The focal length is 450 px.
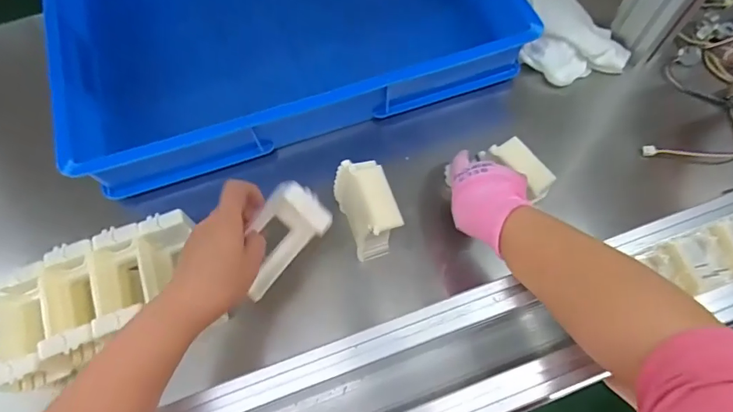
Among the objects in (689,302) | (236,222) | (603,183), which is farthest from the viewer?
(603,183)

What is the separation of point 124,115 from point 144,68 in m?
0.09

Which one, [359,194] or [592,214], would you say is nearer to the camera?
[359,194]

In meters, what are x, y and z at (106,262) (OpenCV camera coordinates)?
(-0.280, 0.061, 0.488)

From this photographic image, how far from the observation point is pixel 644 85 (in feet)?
2.29

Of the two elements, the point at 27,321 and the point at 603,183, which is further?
the point at 603,183

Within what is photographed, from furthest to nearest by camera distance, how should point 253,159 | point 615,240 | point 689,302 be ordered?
point 253,159 → point 615,240 → point 689,302

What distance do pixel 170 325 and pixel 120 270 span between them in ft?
0.70

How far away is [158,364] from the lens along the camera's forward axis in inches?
13.13

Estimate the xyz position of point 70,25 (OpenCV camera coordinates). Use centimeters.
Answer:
(-41.2, -25.2, 63.0)

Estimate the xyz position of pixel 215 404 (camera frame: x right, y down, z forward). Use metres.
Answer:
(-0.127, 0.167, 0.382)

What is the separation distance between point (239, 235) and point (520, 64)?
0.49 metres

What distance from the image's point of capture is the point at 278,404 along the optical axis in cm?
48.5

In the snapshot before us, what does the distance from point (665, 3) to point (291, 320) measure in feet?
2.17

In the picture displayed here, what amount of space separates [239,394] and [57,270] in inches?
10.33

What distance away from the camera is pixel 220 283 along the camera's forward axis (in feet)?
1.19

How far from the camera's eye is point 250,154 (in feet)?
2.01

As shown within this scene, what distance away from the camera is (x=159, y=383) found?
33.5cm

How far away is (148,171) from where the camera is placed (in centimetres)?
59.5

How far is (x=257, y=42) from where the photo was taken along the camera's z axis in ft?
2.39

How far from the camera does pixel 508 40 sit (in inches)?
22.78

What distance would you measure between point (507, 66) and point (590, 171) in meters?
0.34

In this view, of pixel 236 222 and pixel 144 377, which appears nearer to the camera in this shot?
pixel 144 377
